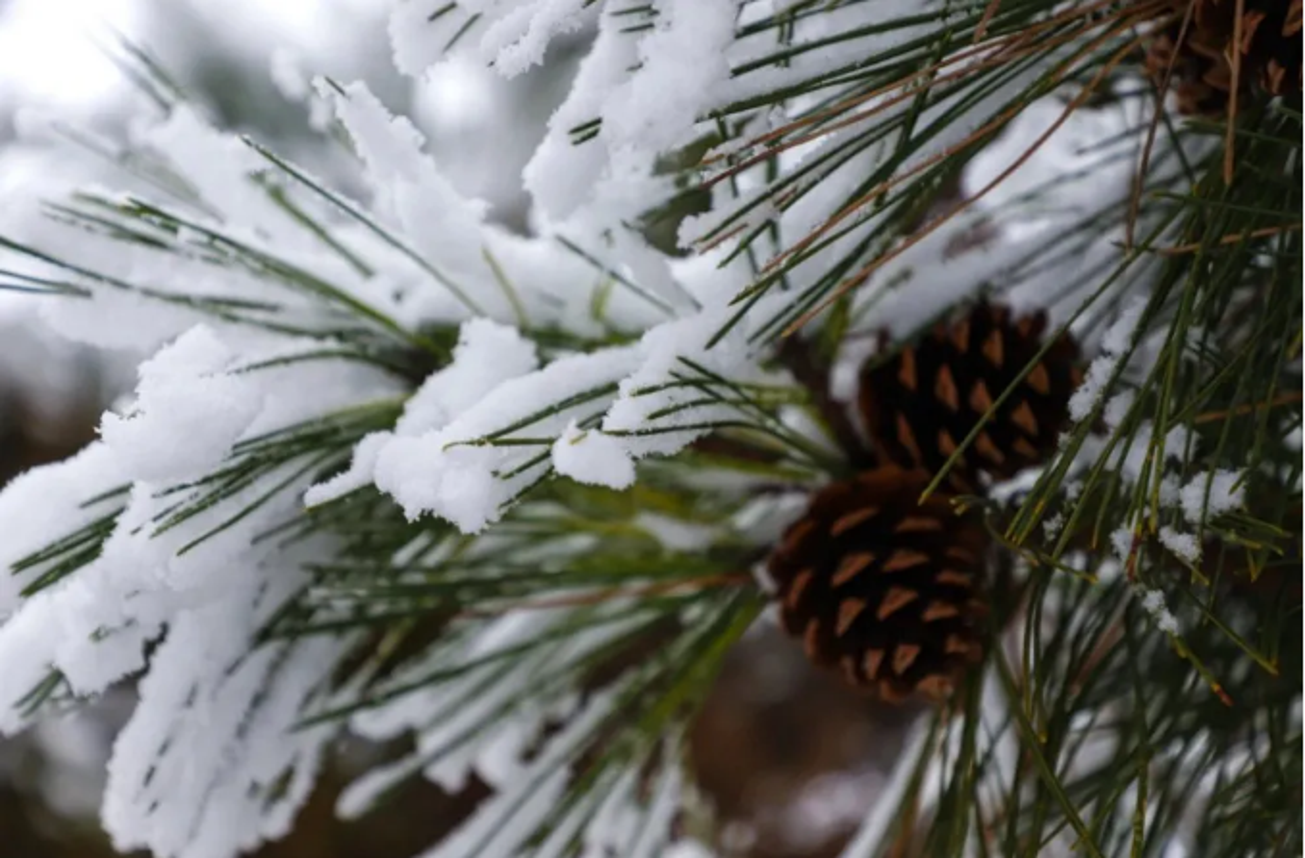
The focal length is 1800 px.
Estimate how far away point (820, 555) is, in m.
0.500
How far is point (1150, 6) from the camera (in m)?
0.429
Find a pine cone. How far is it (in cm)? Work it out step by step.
Location: (884, 583)
Edges: (830, 485), (946, 693)
Apparent span = √((946 − 830)² + (693 − 485)²) = 238 px
Actual span ≈ 6.5 cm
Distance from the camera = focal length × actual span / apparent span = 1800 × 6.5 / 238 = 49.2 cm
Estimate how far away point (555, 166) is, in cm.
40.3
